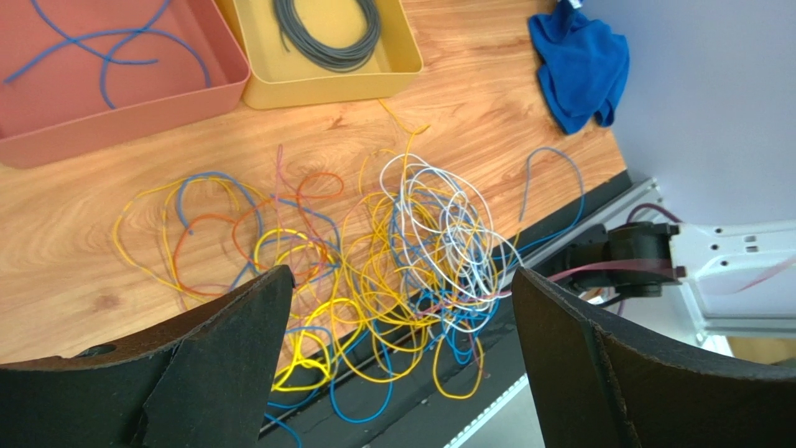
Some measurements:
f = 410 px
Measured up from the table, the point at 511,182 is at 0.0 centimeters.
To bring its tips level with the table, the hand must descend 25.1 centimeters.
